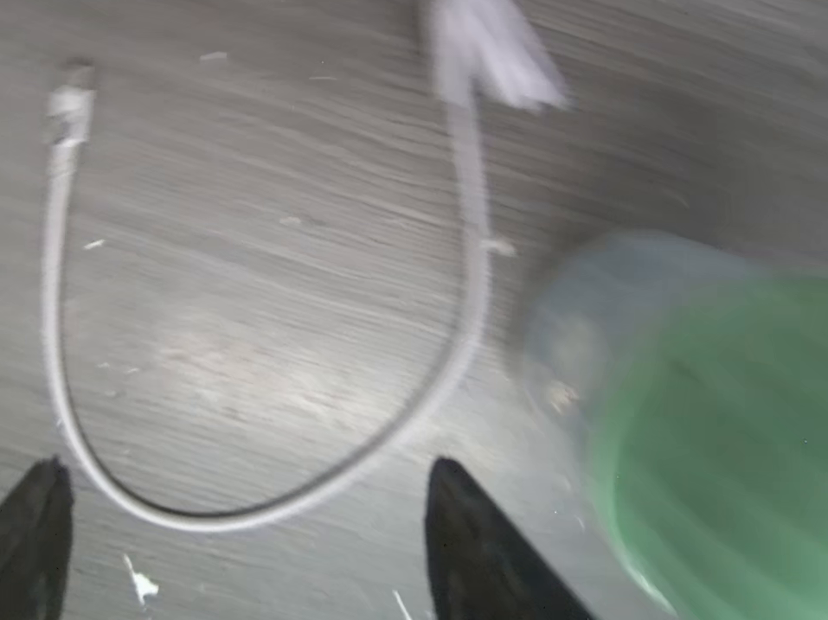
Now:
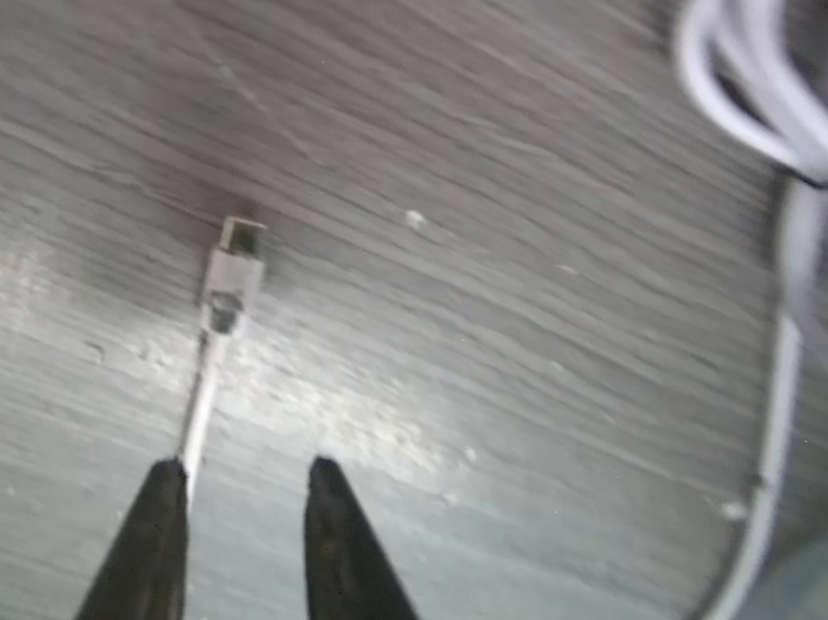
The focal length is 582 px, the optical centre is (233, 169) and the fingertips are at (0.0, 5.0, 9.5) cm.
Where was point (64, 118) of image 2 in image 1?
[0, 23]
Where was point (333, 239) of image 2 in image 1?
[171, 78]
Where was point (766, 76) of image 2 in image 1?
out of view
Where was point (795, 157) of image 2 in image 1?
out of view
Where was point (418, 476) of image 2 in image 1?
[261, 241]
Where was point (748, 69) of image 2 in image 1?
out of view
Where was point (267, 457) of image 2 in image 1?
[158, 237]
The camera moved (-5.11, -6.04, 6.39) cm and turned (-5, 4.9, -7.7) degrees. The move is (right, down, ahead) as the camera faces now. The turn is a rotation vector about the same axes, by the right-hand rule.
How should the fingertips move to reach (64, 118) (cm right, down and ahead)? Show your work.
In image 1: (0, 23)
Lens distortion: small
Corrected for the turn = (0, 23) rotated by (5, -4.9, 7.7) degrees = (-41, -75)
Disparity in y = -75 - 118 = -193 px
Pixels from centre = -75 - 169 = -244 px
Depth = (focal length * move down - pixels from centre * move ahead) / disparity = (582 * (-6.04) - (-244) * 6.39) / (-193) = (-3515.28 - (-1559.16)) / (-193) = -1956.12 / (-193) = 10.1 cm
Right of the camera = (x - centre x) * depth / focal length = (64 - 233) * 10.1 / 582 = -2.9 cm
Down from the camera = (y - centre y) * depth / focal length = (118 - 169) * 10.1 / 582 = -0.9 cm
Offset = (right, down, depth) - fingertips = (-2.9, -0.9, 10.1) - (0.0, 5.0, 9.5) = (-2.9, -5.9, 0.6) cm
Between the fingers? no
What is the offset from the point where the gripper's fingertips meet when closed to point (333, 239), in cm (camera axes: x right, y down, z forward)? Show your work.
In image 1: (171, 78)
Lens distortion: small
Corrected for the turn = (171, 78) rotated by (5, -4.9, 7.7) degrees = (135, 13)
Disparity in y = 13 - 239 = -226 px
Pixels from centre = 13 - 169 = -156 px
Depth = (focal length * move down - pixels from centre * move ahead) / disparity = (582 * (-6.04) - (-156) * 6.39) / (-226) = (-3515.28 - (-996.84)) / (-226) = -2518.44 / (-226) = 11.1 cm
Right of the camera = (x - centre x) * depth / focal length = (333 - 233) * 11.1 / 582 = 1.9 cm
Down from the camera = (y - centre y) * depth / focal length = (239 - 169) * 11.1 / 582 = 1.3 cm
Offset = (right, down, depth) - fingertips = (1.9, 1.3, 11.1) - (0.0, 5.0, 9.5) = (1.9, -3.7, 1.6) cm
Between the fingers? no
